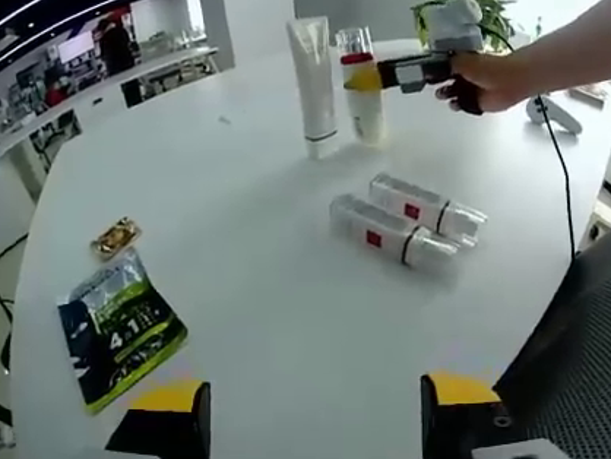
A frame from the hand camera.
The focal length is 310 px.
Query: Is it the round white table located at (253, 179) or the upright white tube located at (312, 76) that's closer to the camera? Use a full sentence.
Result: Between the round white table located at (253, 179) and the upright white tube located at (312, 76), the one more in the foreground is the upright white tube.
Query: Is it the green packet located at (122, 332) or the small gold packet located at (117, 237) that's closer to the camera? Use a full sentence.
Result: Between the green packet located at (122, 332) and the small gold packet located at (117, 237), the one more in the foreground is the green packet.
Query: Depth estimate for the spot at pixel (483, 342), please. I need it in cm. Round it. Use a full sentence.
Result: The camera sees the spot at pixel (483, 342) at a depth of 19 centimetres.
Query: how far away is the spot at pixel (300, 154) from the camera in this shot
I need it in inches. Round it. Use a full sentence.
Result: The spot at pixel (300, 154) appears at a camera distance of 17 inches.
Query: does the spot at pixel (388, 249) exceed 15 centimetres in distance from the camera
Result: Yes.
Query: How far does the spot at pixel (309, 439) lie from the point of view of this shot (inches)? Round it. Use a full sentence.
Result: The spot at pixel (309, 439) appears at a camera distance of 6 inches.
